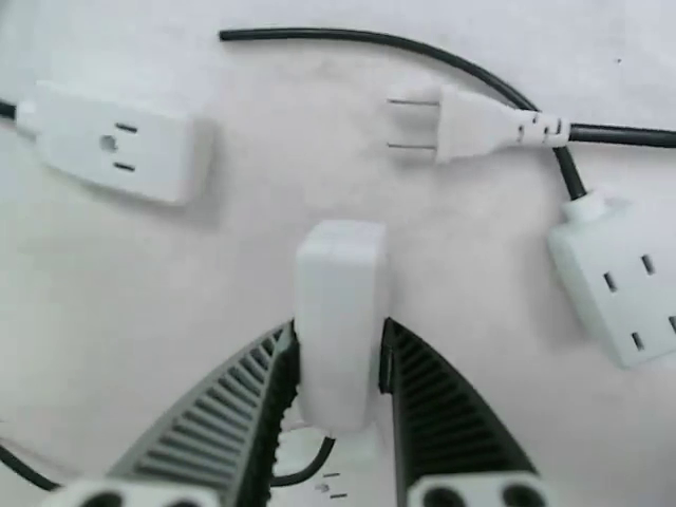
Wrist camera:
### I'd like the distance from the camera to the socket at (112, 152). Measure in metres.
about 0.139 m

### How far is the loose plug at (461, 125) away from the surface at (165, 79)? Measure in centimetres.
about 8.2 cm

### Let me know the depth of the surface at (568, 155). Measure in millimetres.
about 136 mm

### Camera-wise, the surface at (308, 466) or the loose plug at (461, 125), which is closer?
the loose plug at (461, 125)

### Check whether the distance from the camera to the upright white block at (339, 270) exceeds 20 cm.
no

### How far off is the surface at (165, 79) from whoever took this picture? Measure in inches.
about 5.1 in

